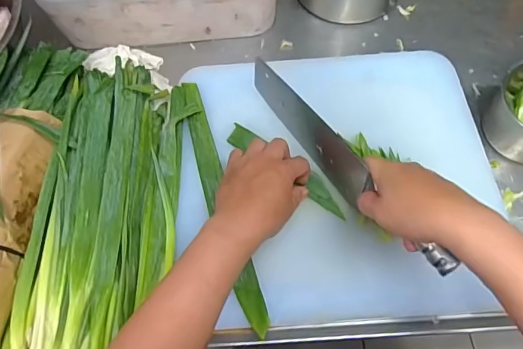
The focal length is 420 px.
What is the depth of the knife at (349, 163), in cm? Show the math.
Edges: (254, 71), (446, 275)
Real span across the view ≈ 32.6 cm
Span in the image = √((446 − 254)² + (275 − 71)²) = 280 px
Depth = focal length × real span / span in the image = 420 × 32.6 / 280 = 48.9 cm
